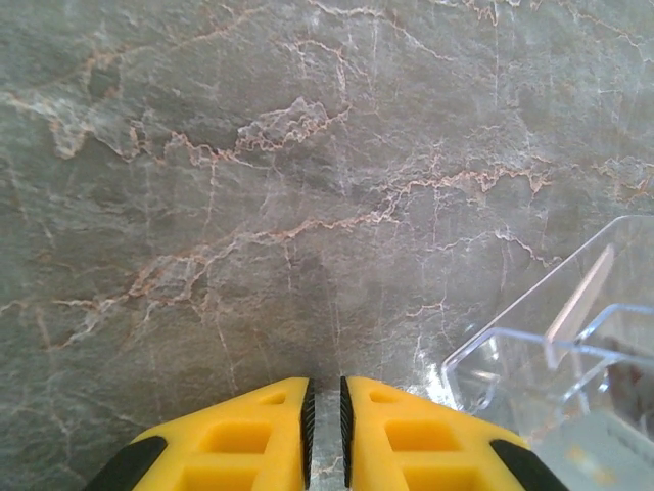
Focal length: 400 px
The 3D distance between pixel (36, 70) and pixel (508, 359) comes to 6 inches.
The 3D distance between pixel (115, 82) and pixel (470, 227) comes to 4 inches.
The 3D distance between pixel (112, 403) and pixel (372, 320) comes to 2 inches.
